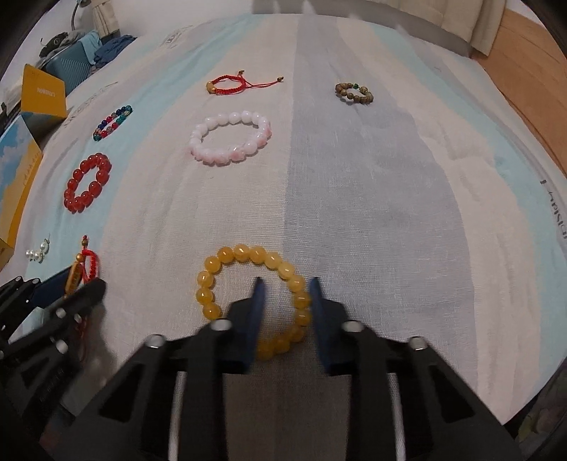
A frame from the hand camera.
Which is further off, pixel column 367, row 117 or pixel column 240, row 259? pixel column 367, row 117
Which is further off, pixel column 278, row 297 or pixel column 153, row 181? pixel column 153, row 181
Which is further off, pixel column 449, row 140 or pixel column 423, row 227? pixel column 449, row 140
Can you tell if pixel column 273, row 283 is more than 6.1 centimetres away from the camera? yes
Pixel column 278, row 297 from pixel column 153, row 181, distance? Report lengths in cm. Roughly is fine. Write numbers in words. fourteen centimetres
